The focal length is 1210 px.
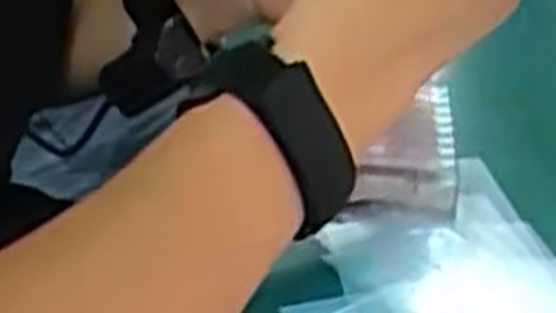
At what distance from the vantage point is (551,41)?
105.4 centimetres

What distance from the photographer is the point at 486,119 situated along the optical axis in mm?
1121

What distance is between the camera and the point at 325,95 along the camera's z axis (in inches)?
14.67

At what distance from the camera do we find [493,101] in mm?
1111

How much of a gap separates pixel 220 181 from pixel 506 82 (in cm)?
75.5

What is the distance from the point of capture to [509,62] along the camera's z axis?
3.462 feet

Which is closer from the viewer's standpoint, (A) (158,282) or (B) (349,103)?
(A) (158,282)

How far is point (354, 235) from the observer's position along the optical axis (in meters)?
0.513

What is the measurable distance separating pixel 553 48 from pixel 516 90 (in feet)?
0.166

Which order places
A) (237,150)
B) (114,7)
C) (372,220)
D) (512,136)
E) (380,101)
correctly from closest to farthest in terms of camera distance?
(237,150) → (380,101) → (372,220) → (114,7) → (512,136)

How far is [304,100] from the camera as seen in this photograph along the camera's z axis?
1.225 ft

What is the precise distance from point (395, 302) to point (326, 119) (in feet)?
0.383

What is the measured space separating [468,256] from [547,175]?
72.4cm

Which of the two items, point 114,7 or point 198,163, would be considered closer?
point 198,163

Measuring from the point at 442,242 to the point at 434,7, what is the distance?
0.433 ft

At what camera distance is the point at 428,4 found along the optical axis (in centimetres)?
41.2

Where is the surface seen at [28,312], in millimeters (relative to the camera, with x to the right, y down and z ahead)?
(-65, 41, 314)

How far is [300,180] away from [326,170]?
10 mm

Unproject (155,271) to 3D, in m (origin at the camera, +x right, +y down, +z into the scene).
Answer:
(-0.033, 0.031, 0.329)

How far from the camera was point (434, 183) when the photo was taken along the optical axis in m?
0.551

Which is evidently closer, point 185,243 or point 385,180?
point 185,243

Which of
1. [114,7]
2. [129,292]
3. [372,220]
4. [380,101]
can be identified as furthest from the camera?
[114,7]

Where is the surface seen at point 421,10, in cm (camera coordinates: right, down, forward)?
(4.8, -4.9, 40.8)
